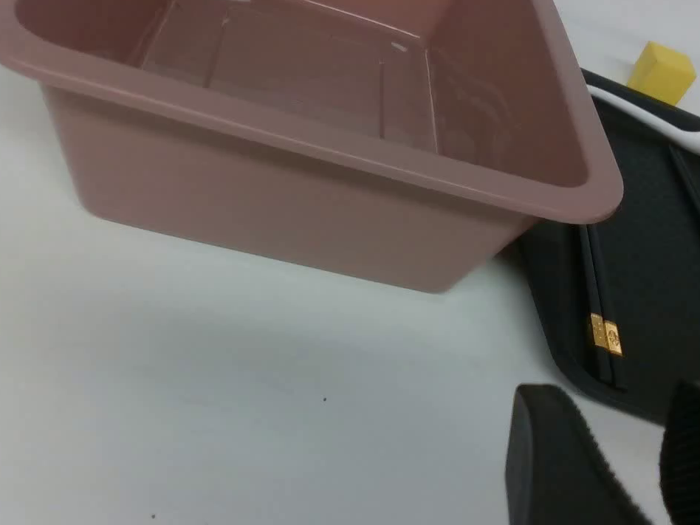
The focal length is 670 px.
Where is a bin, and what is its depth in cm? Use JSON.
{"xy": [297, 201], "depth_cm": 25.1}
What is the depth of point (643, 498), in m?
0.268
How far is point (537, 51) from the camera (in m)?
0.319
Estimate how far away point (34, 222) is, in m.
0.263
